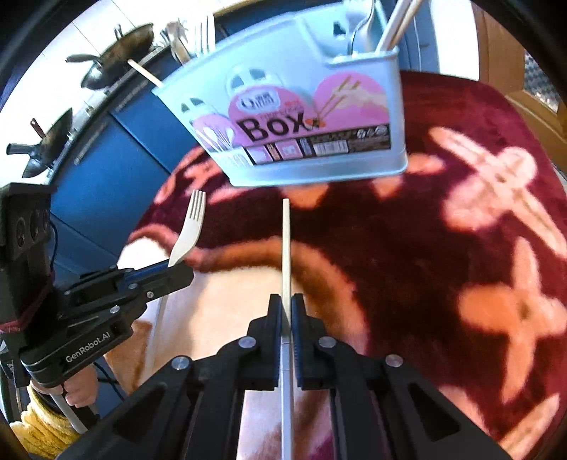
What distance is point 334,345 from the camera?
0.078m

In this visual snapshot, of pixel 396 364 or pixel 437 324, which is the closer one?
pixel 396 364

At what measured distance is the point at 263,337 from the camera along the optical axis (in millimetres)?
85

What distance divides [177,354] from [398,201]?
0.702 feet

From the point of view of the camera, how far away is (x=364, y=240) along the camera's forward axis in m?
0.138

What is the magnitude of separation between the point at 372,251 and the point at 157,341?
20.0 centimetres

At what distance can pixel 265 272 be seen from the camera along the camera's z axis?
15.6 cm

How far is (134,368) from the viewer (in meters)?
0.159

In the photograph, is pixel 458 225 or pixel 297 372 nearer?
pixel 297 372

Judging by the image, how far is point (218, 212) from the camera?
0.215 m

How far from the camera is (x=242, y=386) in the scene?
6.5cm

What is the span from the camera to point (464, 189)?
0.124 metres

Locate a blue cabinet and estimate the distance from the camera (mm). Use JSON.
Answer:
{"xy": [106, 170], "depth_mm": 446}

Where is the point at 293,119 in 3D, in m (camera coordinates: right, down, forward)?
(0.007, -0.090, 0.136)

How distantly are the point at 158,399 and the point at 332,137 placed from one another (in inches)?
7.10

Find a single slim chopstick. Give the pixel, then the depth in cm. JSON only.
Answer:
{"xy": [286, 241], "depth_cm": 14.4}

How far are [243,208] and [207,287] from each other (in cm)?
8.1

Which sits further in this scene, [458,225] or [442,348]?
[458,225]

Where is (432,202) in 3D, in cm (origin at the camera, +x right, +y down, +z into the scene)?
(10.9, -3.2, 13.1)
